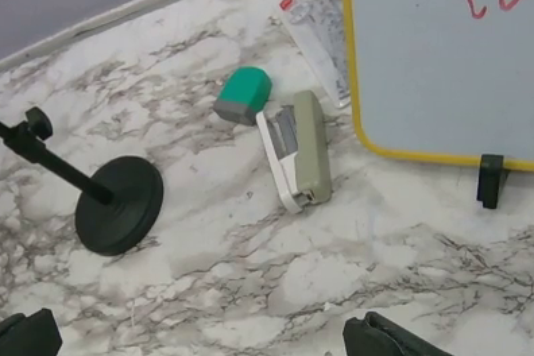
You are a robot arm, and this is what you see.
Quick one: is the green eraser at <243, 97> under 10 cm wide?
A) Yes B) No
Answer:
A) Yes
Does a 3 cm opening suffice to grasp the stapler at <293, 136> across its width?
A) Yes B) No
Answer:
B) No
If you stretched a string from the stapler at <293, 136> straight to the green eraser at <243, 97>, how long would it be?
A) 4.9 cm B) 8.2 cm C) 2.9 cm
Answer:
B) 8.2 cm
